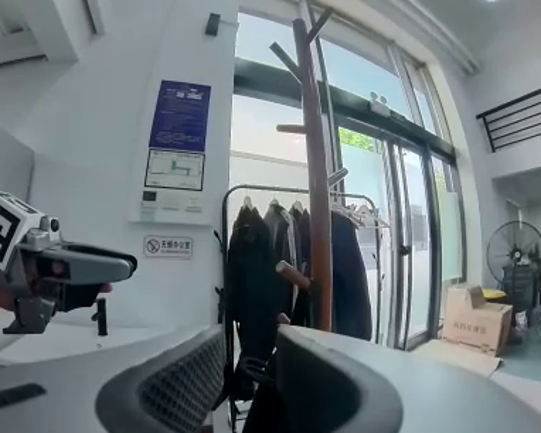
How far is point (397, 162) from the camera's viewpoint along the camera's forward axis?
2174 millimetres

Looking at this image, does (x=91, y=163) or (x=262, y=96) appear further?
(x=262, y=96)

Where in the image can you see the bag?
[255, 429]

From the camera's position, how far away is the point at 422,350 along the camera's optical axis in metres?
1.913

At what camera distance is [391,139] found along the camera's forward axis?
7.237ft

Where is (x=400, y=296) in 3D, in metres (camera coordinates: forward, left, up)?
(1.946, -1.331, -0.800)

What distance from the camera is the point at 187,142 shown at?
1068mm

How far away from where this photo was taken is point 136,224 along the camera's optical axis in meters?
0.945

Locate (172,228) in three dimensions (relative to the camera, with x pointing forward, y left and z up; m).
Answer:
(1.005, 0.493, -0.059)

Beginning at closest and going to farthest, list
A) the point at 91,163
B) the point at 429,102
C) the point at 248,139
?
the point at 91,163 → the point at 248,139 → the point at 429,102

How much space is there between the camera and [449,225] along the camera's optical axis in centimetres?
258.4

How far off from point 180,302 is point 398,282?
201.6cm

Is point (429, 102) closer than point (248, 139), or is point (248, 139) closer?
point (248, 139)

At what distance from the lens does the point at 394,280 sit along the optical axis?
1943mm

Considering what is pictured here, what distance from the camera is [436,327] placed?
2.126 m

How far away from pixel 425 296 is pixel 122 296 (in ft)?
9.734

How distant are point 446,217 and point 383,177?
142.9cm

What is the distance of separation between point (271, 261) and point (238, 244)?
208mm
